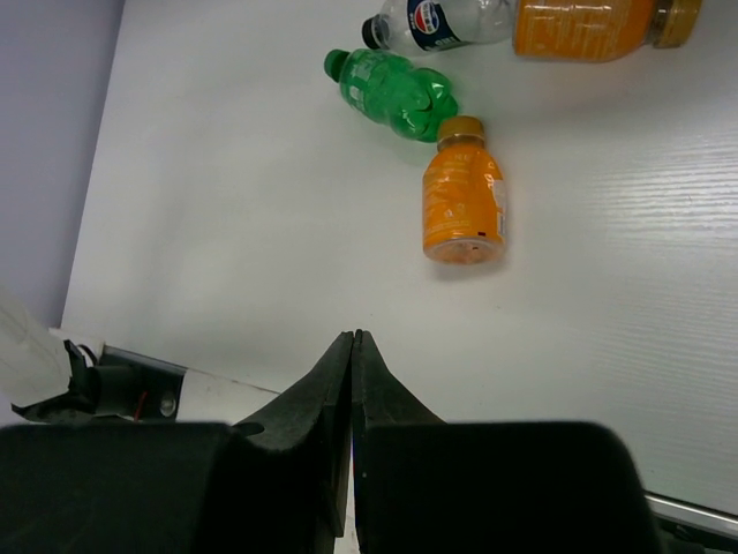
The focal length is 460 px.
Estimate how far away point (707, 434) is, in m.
0.287
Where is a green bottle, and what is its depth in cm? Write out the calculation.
Pixel: (392, 94)
Endpoints: (376, 122), (403, 57)
Size in the image = sqrt((403 - 376)**2 + (122 - 57)**2) = 70 px
Physical size ~ 6.0 cm
Depth = focal length * physical size / size in the image = 460 * 6.0 / 70 = 39.4 cm
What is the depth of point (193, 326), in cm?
58.0
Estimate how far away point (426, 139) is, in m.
0.407
